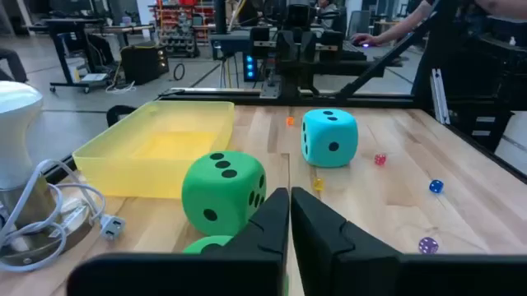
After a left-right mirror of this image, would the tiny purple die located at column 429, row 246 sit in the left or right half? Format: JSON -> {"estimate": "left"}
If you average the pixel positions of the teal die located at column 330, row 131 and the tiny purple die located at column 429, row 246, is the result to the right or left of the teal die located at column 330, row 131? Format: JSON -> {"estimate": "right"}
